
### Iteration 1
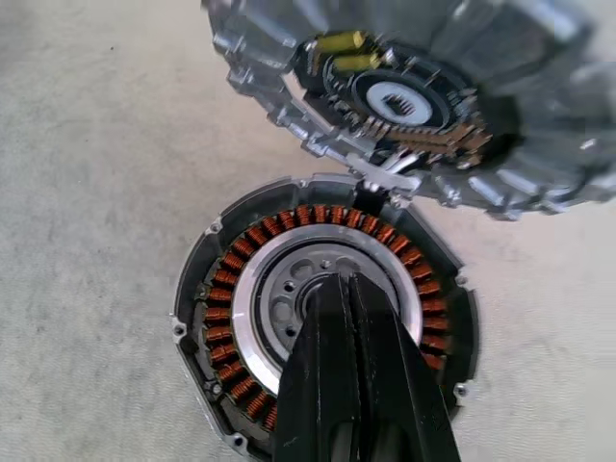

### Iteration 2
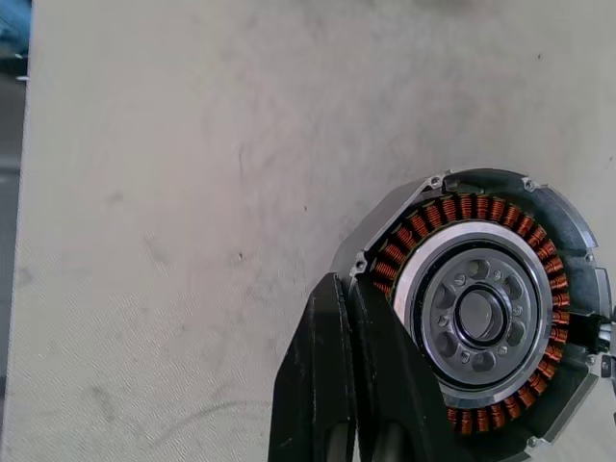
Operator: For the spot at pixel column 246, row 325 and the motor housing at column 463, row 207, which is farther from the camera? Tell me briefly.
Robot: It's the spot at pixel column 246, row 325.
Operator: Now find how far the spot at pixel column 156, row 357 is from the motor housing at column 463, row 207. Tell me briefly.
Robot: Estimated: 0.125 m.
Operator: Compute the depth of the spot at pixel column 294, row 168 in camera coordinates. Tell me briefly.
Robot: I'd estimate 0.169 m.
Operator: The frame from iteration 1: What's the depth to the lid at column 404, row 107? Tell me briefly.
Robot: Close to 0.079 m.
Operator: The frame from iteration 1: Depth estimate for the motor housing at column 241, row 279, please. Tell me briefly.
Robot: It's 0.107 m away.
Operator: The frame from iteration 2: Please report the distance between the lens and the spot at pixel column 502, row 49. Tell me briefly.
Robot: The depth is 0.195 m.
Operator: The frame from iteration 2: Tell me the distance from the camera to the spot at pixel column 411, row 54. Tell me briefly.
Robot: Looks like 0.188 m.
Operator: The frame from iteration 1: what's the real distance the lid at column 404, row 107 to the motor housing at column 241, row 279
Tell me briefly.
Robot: It's about 0.062 m.
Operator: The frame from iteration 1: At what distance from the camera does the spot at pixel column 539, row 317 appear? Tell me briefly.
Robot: Roughly 0.133 m from the viewpoint.
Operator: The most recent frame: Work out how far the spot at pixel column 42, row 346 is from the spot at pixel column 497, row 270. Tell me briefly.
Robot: About 0.159 m apart.
